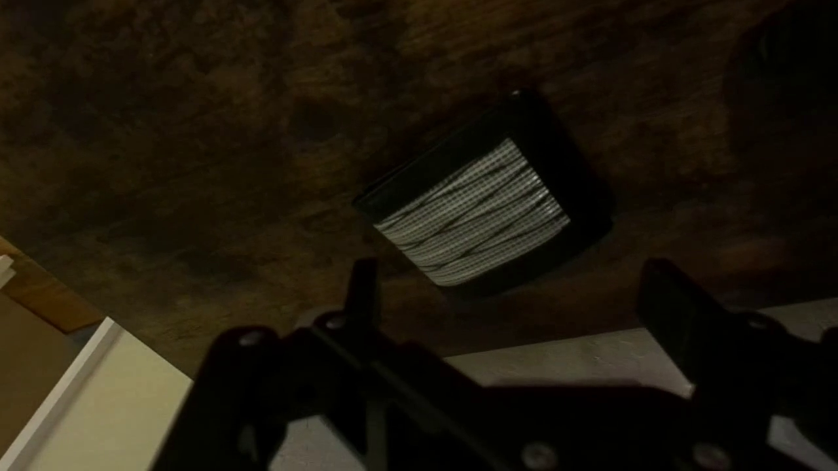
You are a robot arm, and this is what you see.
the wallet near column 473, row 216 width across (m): 0.11
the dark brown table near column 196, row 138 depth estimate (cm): 27
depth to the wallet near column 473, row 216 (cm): 25
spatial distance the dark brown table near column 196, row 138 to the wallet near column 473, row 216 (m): 0.16
